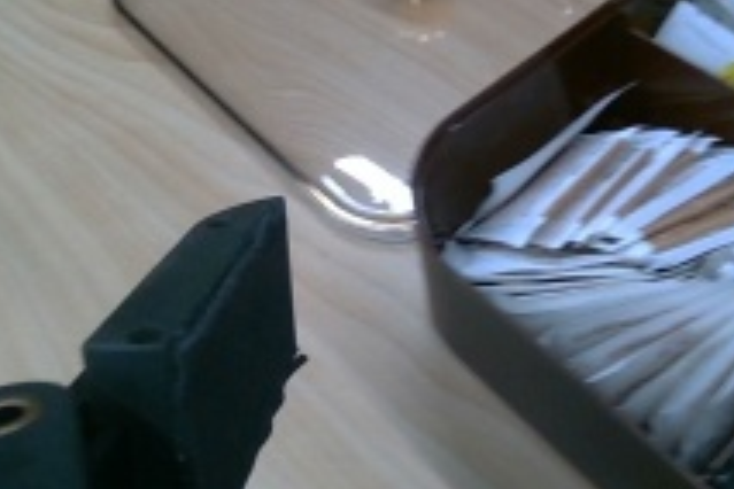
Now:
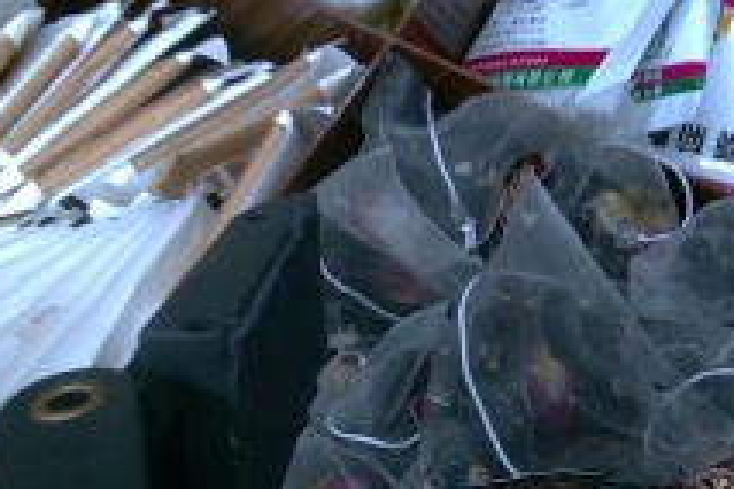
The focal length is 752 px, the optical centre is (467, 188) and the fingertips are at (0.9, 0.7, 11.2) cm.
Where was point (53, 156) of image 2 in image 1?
[660, 228]
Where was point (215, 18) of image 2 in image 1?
out of view
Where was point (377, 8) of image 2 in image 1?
out of view
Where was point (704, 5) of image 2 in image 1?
out of view
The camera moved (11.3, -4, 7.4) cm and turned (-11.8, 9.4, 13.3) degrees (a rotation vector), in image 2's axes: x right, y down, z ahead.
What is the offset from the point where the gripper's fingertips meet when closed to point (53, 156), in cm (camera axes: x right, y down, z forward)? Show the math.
Match in image 1: (660, 228)
Lens distortion: small
With the camera's turn undone = (660, 228) rotated by (11.8, -9.4, -13.3) degrees = (521, 43)
Shift in x = 521 - 53 = 468 px
Pixels from centre = 521 - 467 = 54 px
Depth = (focal length * move right - pixels from centre * move ahead) / shift = (752 * 11.3 - 54 * 7.4) / 468 = (8497.6 - 399.6) / 468 = 8098 / 468 = 17.3 cm
Right of the camera = (x - centre x) * depth / focal length = (53 - 467) * 17.3 / 752 = -9.5 cm
Down from the camera = (y - centre y) * depth / focal length = (156 - 188) * 17.3 / 752 = -0.7 cm
From the fingertips = (right, down, depth) - fingertips = (-9.5, -0.7, 17.3) - (0.9, 0.7, 11.2) = (-10.4, -1.4, 6.1) cm
Would the fingertips close on that exact spot? no
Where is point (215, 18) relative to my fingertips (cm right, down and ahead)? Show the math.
Match in image 1: out of view, so can't triangulate
Depth by eye: about 19.2 cm
Right of the camera = (x - centre x) * depth / focal length = (215 - 467) * 19.2 / 752 = -6.4 cm
Down from the camera = (y - centre y) * depth / focal length = (18 - 188) * 19.2 / 752 = -4.3 cm
From the fingertips = (right, down, depth) - fingertips = (-6.4, -4.3, 19.2) - (0.9, 0.7, 11.2) = (-7.3, -5.0, 8.0) cm
Would the fingertips close on that exact spot? no
